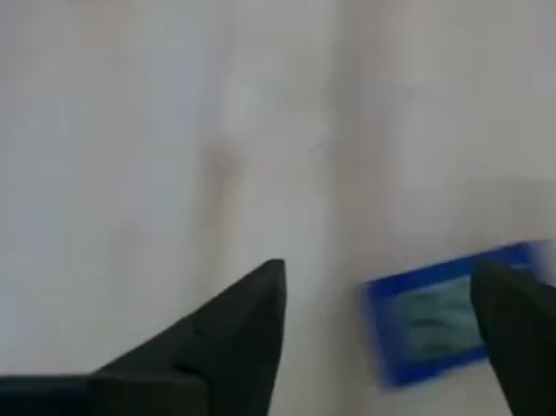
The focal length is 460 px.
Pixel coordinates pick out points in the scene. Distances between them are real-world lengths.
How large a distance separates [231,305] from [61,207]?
0.375 feet

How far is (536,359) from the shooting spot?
7.4 centimetres

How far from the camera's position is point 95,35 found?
7.36 inches

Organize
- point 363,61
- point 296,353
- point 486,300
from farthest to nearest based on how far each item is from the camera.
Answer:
1. point 363,61
2. point 296,353
3. point 486,300

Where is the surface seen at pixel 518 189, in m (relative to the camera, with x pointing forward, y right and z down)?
(0.165, 0.093, -0.007)

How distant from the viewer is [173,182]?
0.565ft

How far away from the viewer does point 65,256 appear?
0.168m

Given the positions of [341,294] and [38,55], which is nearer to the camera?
[341,294]

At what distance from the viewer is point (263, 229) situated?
167 mm

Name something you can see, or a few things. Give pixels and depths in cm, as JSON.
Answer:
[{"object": "blue block", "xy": [437, 323], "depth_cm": 15.0}]

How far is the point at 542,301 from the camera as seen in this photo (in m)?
0.075

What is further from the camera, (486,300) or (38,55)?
(38,55)

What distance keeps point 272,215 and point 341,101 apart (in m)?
0.052

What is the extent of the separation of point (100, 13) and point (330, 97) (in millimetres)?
98

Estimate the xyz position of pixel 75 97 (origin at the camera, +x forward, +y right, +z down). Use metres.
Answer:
(0.181, -0.076, -0.042)

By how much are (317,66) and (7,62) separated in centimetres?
11.9

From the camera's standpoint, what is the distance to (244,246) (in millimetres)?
166

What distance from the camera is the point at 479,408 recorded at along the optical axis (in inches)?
5.90
